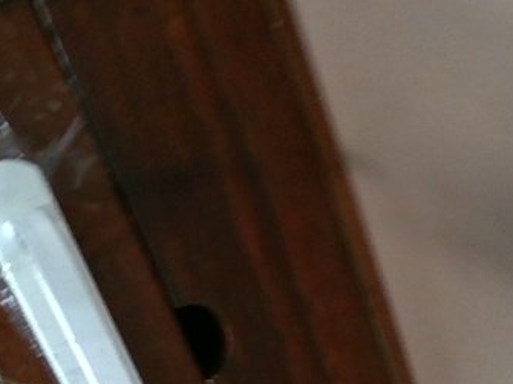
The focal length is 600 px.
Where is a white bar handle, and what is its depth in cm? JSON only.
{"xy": [28, 237], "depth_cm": 23.7}
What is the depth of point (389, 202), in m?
0.310
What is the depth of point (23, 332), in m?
0.249
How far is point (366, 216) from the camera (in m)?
0.332
